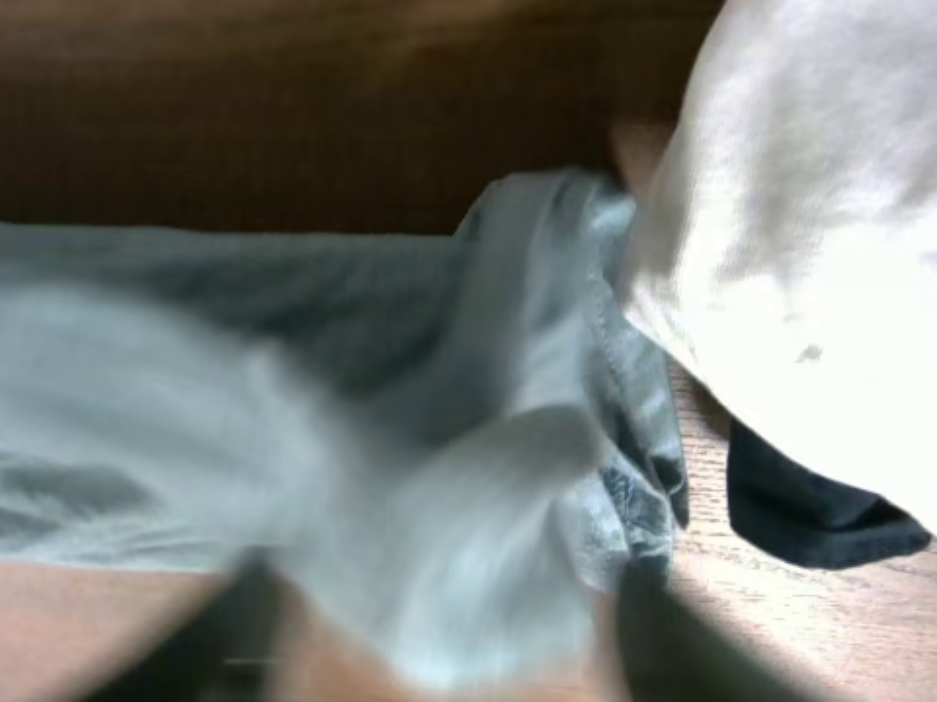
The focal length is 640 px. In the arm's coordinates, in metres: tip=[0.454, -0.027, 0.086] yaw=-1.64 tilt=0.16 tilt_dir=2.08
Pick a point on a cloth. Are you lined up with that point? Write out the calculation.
Cloth: at (850, 283)
Where the gripper would land: (485, 343)
Error right in the picture ≈ 0.054 m
Error up in the picture ≈ 0.042 m
Picture right, in the arm's axes = (cos(yaw), sin(yaw)) = (cos(-1.64), sin(-1.64)) = (-0.069, -0.998)
Picture up, in the arm's axes = (-sin(yaw), cos(yaw)) = (0.998, -0.069)
Move = error right × picture right + error up × picture up = 0.054 × (-0.069, -0.998) + 0.042 × (0.998, -0.069) = (0.038, -0.057) m
Goal = tip + move = (0.454, -0.027) + (0.038, -0.057) = (0.492, -0.084) m
Distance to move = √(0.038² + (-0.057)²) = 0.069 m
Lined up (within 0.02 m)? 0.069 ≥ 0.02, so no
